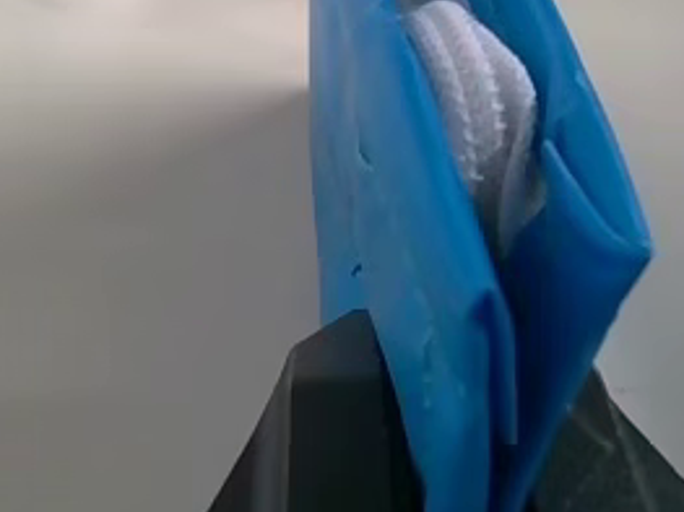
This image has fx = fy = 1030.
Okay, how far behind the point at [594, 388] does the point at [110, 107] sit in mm? Roughly is fine. Tell me briefly. by 151 millimeters
How much farther into the scene does the point at [162, 84] lie than the point at [373, 102] in mm? Roughly is fine. Tell me briefly. Around 155 millimeters deeper.
Now determine: the point at [651, 495] or the point at [35, 178], which is farther from the camera? Tell me briefly. The point at [35, 178] lies farther out.
For the log: distance between the point at [110, 107] and the point at [35, 178] in mm? Roughly is fine. Tell me briefly. I'd say 29 millimeters.
